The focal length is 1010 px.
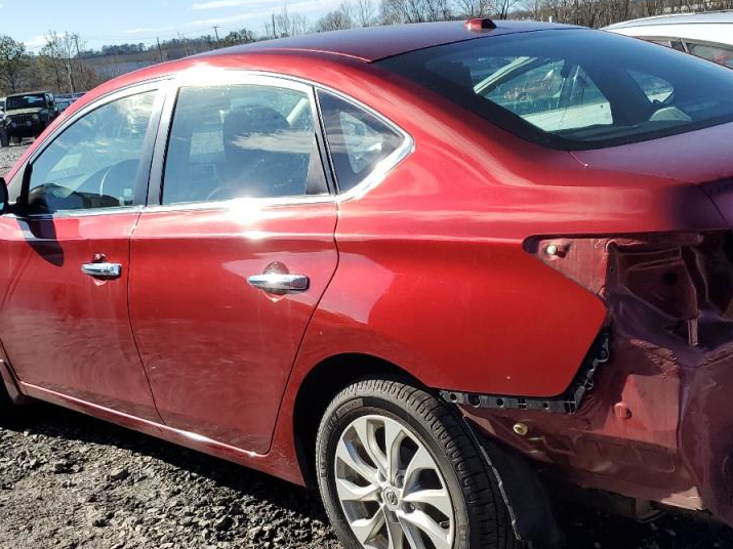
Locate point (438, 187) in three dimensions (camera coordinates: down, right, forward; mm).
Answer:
(-244, 204, 2877)

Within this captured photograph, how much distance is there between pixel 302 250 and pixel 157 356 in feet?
3.18

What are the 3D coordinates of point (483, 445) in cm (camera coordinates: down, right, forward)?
(48, 33, 280)

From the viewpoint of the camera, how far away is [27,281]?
4.57 meters

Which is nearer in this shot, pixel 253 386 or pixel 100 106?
pixel 253 386

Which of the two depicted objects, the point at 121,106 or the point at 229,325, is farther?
the point at 121,106

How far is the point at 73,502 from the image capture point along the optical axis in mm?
4346

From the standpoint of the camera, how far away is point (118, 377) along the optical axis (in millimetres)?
4166

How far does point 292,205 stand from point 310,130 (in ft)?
0.84

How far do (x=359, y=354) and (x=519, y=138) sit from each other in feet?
2.64

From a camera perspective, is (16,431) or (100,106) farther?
(16,431)

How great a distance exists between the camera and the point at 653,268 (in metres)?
2.43

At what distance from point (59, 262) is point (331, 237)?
66.5 inches

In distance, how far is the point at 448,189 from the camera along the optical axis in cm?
285

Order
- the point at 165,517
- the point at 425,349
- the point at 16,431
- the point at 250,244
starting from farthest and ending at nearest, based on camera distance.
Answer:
1. the point at 16,431
2. the point at 165,517
3. the point at 250,244
4. the point at 425,349

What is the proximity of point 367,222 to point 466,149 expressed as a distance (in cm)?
38

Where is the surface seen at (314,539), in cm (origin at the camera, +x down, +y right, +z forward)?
(99, -20, 374)

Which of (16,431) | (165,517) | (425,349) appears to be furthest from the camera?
(16,431)

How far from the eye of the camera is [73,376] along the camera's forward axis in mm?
4473

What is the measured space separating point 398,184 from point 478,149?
0.28 meters

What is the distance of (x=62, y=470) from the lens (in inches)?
186

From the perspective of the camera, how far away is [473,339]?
2.71 m

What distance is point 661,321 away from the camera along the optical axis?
7.96ft
